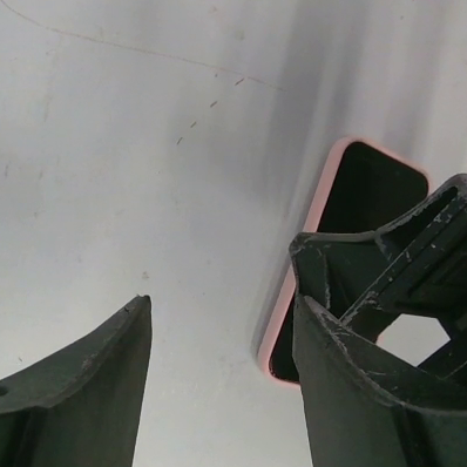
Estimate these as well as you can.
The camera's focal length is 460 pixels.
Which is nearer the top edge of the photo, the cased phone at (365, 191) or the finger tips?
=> The cased phone at (365, 191).
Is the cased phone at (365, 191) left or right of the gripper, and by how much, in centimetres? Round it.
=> 9 cm to the right.
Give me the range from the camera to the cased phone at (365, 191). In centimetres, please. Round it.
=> 28 cm.
